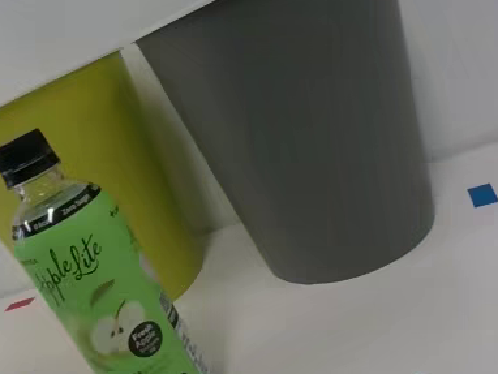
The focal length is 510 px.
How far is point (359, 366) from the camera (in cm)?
32.1
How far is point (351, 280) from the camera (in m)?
0.409
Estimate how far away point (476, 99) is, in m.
0.502
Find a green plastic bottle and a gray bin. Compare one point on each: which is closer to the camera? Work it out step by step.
Green plastic bottle: at (80, 250), depth: about 26.9 cm
Gray bin: at (307, 99), depth: about 33.8 cm
Compare the depths: 26.9 < 33.8
Closer: green plastic bottle
